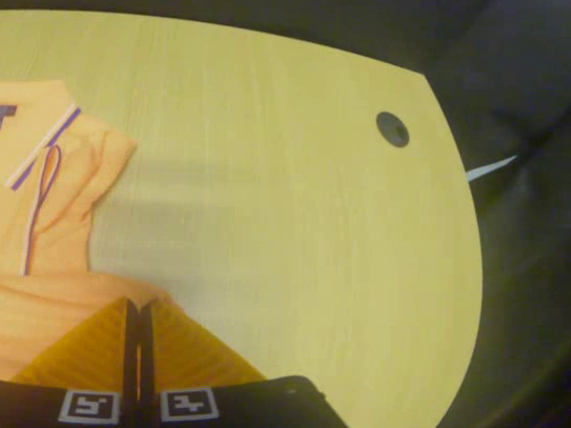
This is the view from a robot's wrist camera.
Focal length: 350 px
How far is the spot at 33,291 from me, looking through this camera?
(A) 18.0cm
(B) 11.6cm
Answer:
(A)
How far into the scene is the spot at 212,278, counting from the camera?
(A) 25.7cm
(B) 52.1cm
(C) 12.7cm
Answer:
(A)
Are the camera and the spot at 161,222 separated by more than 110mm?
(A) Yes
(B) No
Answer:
(A)
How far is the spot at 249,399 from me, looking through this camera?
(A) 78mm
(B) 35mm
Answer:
(A)
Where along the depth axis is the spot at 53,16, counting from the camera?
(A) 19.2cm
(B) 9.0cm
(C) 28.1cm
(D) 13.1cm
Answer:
(C)
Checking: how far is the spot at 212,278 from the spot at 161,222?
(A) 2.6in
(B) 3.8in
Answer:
(A)
